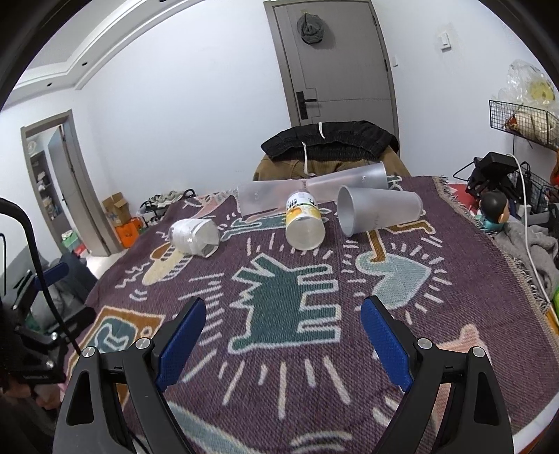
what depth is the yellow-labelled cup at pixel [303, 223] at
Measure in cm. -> 32.8
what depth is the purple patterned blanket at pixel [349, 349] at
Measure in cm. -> 19.4
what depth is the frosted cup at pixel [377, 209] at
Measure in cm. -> 32.5
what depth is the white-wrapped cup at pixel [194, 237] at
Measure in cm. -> 35.9
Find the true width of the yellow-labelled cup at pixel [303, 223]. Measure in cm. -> 5.8
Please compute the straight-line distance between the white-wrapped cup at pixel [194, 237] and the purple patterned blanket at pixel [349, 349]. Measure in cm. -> 30.3
